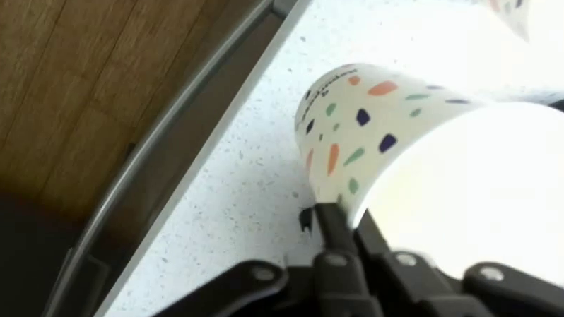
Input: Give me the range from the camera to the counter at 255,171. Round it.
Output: 38 centimeters or so.
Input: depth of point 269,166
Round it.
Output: Roughly 38 centimeters from the viewpoint.
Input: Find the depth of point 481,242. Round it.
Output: It's about 20 centimeters away.
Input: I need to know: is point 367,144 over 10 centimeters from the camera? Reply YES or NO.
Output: YES
